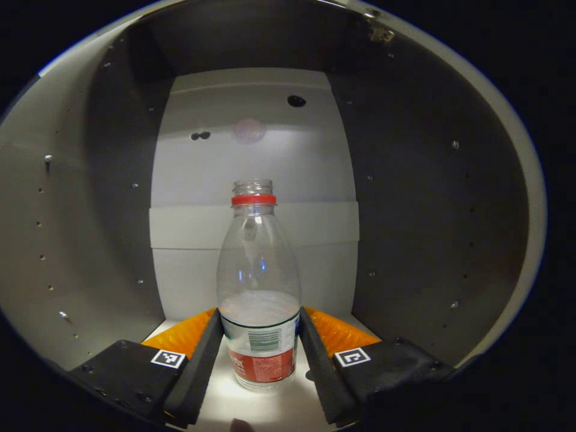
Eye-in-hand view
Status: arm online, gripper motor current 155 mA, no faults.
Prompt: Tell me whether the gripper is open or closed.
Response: The gripper is partly open, with its two fingers on either side of a bottle.

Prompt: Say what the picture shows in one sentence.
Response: The picture shows a clear, uncapped plastic bottle between the fingers of a gripper inside a grey and white enclosure.

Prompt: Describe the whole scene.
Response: A clear plastic bottle with a red ring at its neck and a white, green and red label stands between two black and orange gripper fingers. Behind it is a pale panel with a few dark holes, flanked by dark grey walls dotted with small holes and fittings. The view is framed by a rounded, dark border.

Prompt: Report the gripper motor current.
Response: The gripper motor current is 155 mA.

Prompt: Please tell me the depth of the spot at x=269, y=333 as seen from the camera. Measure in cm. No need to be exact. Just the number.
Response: 10

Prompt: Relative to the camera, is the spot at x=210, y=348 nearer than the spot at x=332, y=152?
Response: Yes.

